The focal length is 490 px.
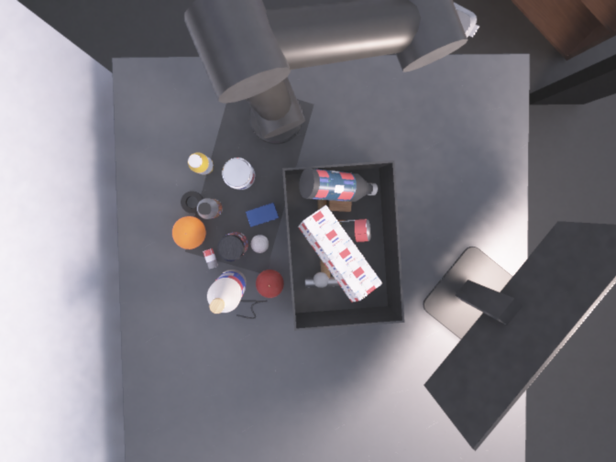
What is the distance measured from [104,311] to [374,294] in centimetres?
75.1

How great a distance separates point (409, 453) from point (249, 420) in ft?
1.464

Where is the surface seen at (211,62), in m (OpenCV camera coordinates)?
(-0.124, -0.216, 0.630)

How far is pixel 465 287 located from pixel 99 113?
43.30 inches

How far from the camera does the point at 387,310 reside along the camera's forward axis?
4.221 feet

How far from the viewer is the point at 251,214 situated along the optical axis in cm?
126.4

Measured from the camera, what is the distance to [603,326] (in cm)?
231.1

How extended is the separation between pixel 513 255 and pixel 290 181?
634mm

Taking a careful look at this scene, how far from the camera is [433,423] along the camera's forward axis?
136.1 cm

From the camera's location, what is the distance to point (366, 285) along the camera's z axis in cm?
112.8

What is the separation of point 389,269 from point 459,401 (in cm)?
37.2

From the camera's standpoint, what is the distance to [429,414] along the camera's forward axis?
136.0 cm

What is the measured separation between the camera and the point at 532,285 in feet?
3.595

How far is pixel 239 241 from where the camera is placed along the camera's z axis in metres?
1.190

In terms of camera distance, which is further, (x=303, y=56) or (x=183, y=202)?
(x=183, y=202)

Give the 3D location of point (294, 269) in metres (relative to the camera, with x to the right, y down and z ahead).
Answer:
(-0.036, 0.104, 1.319)

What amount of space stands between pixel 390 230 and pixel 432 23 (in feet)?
1.924

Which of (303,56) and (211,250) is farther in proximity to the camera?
(211,250)

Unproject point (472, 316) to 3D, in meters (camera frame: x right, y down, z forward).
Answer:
(0.441, 0.230, 1.341)

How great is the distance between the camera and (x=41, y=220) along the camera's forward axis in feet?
3.347
